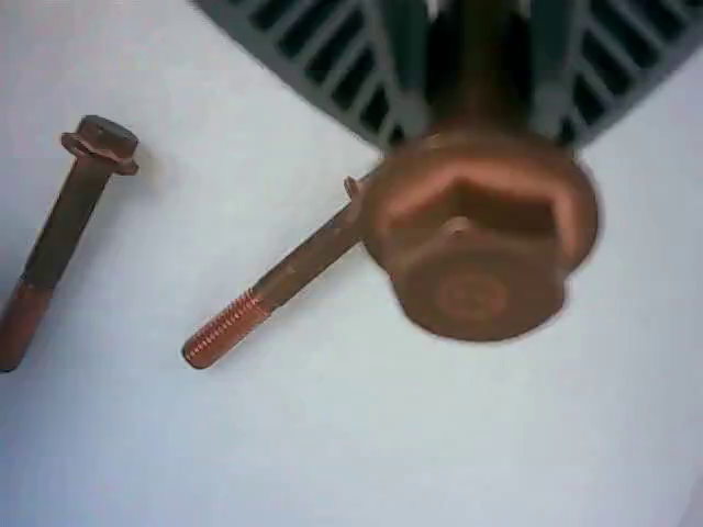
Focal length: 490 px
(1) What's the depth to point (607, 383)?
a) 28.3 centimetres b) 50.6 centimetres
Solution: a
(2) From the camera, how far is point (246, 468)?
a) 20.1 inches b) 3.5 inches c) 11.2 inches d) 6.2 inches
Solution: c
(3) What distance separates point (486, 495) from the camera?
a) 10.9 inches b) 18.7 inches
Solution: a
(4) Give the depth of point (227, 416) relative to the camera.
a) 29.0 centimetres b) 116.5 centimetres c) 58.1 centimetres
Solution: a
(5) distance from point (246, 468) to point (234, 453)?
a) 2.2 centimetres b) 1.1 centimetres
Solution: b
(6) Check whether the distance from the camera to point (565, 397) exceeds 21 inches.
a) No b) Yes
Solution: a
